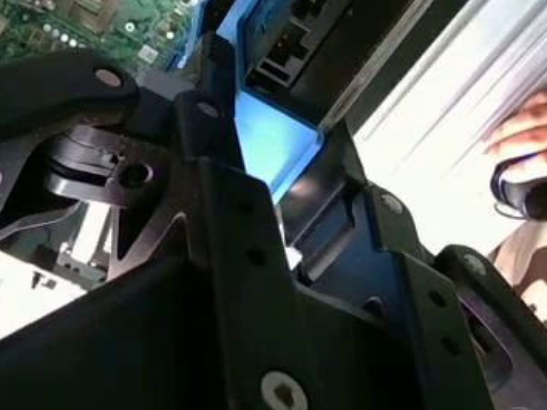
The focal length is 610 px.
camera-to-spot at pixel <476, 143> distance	53.7 cm
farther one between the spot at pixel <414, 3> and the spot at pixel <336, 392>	the spot at pixel <414, 3>
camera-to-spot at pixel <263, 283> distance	8.1 cm
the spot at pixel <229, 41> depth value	16.3 cm
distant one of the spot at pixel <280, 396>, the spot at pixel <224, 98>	the spot at pixel <224, 98>
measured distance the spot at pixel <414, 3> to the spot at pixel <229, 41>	4.9 cm
